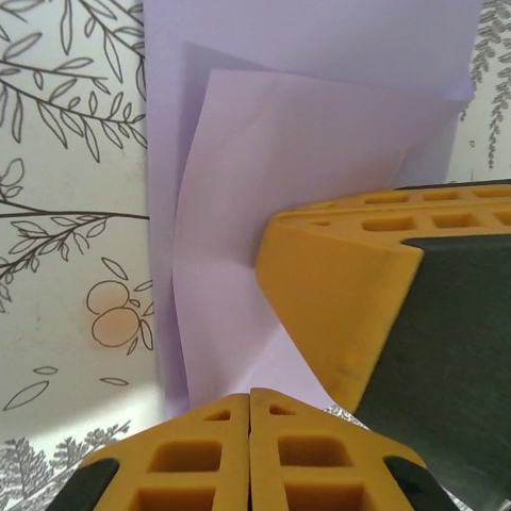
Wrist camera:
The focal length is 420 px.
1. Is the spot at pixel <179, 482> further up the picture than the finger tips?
no
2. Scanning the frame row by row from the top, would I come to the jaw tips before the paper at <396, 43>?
no
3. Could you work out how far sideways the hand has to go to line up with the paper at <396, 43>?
right: 0.036 m
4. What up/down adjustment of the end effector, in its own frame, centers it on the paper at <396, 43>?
up: 0.075 m
